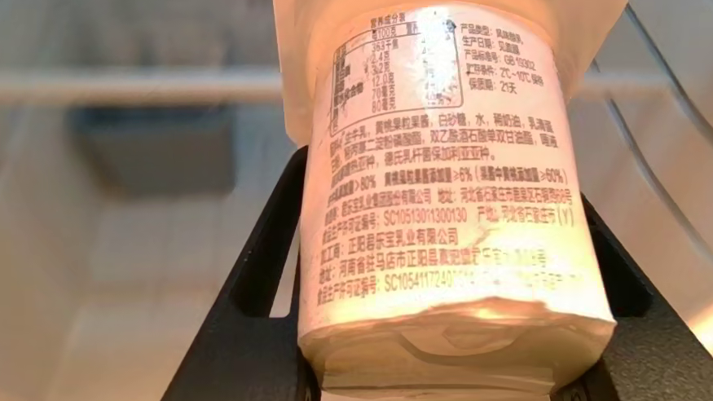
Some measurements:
What's the distance from my viewpoint to the point at <69, 339>? [centimeters] Reply in plain English.
30.2 cm from the camera.
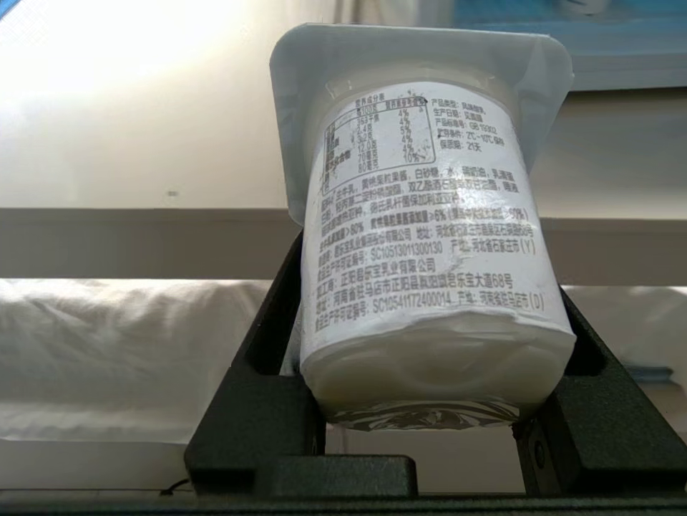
What's the distance from my viewpoint to the point at <170, 51>? [centimeters] Reply in plain English.
56.0 cm from the camera.
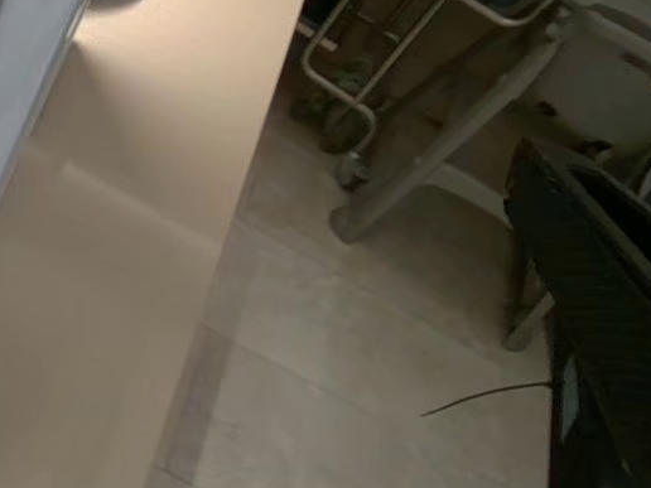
What's the distance from my viewpoint to the point at <511, 85>? [centimeters] Reply in plain English.
197.1 cm from the camera.
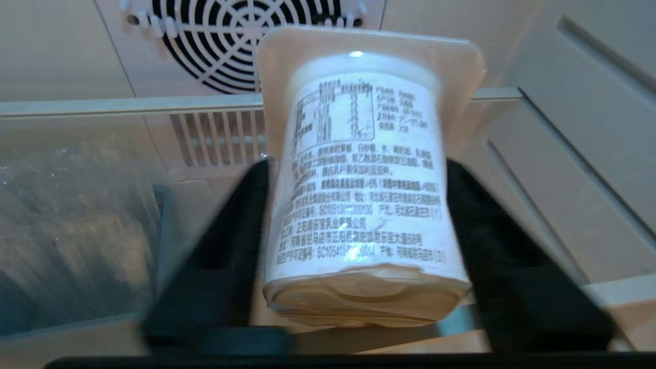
What's the distance from my viewpoint to the point at <378, 19>? [centimeters] Reply in plain English.
16.0 cm from the camera.
